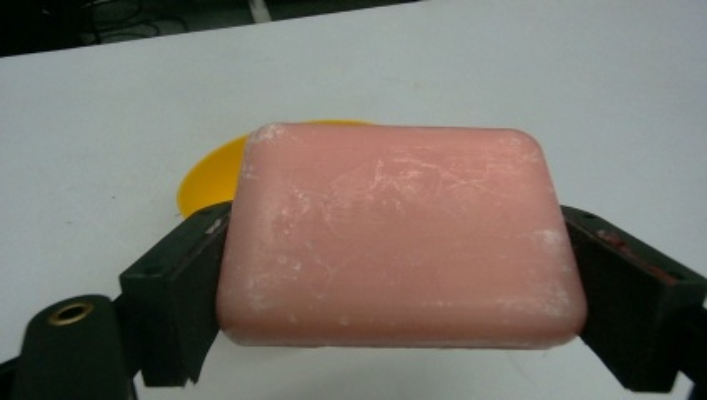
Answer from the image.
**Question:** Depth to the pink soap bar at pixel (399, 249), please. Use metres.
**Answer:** Estimated at 0.073m.

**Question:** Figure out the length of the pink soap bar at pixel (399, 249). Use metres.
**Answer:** About 0.071m, I think.

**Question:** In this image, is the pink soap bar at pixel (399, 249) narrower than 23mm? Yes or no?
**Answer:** no

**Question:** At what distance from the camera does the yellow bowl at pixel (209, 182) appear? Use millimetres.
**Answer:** Roughly 180mm.

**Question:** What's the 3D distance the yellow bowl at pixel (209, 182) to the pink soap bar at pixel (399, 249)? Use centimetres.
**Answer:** About 13.6cm apart.

